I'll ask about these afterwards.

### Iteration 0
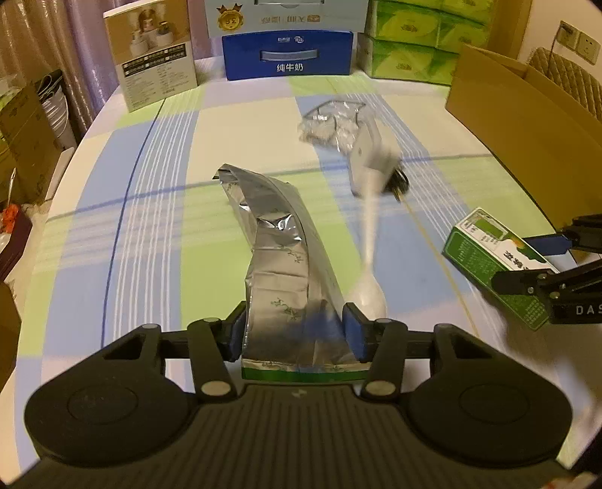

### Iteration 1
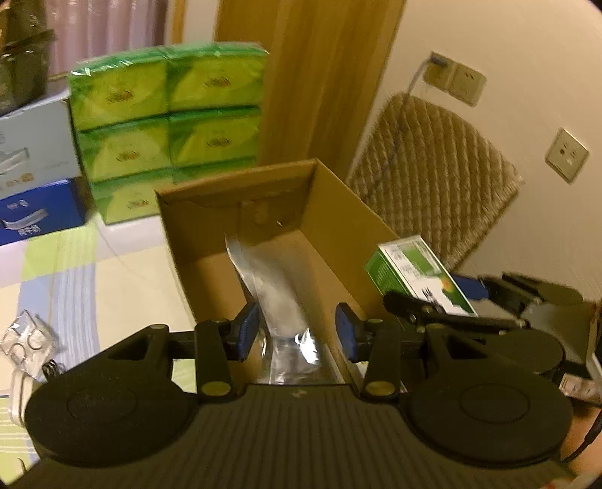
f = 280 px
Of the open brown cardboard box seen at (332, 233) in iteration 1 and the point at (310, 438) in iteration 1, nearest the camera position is the point at (310, 438) in iteration 1.
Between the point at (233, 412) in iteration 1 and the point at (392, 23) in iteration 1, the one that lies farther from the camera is the point at (392, 23) in iteration 1.
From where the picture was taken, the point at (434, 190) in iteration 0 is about 276 millimetres away.
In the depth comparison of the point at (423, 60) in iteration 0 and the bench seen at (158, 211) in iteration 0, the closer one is the bench seen at (158, 211) in iteration 0.
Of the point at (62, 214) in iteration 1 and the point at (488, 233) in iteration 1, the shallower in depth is the point at (62, 214) in iteration 1.
